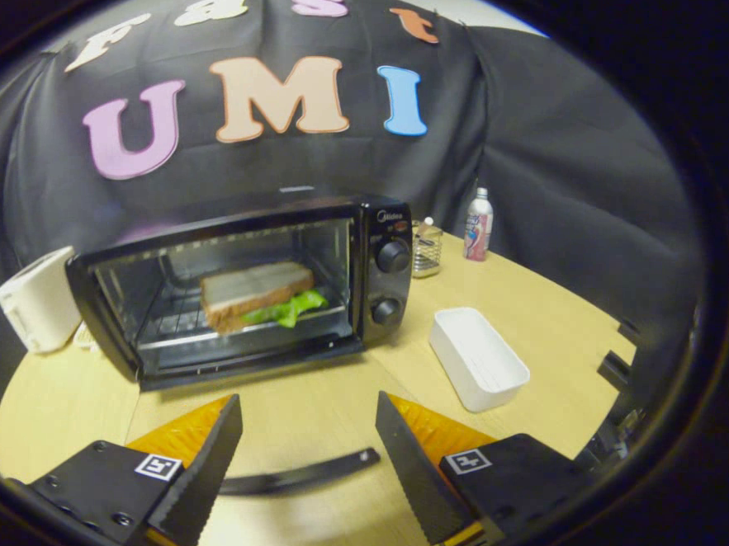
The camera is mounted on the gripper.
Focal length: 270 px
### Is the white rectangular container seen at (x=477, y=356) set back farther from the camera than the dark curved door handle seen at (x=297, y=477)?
yep

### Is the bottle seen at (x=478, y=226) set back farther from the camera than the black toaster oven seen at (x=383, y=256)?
yep

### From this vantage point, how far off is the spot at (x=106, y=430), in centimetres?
That's 12.9 cm.

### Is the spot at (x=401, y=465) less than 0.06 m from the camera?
nope

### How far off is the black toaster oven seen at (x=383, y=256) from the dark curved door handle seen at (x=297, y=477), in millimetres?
They're about 238 mm apart.

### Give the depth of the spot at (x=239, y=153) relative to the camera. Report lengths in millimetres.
I'd estimate 561 mm.

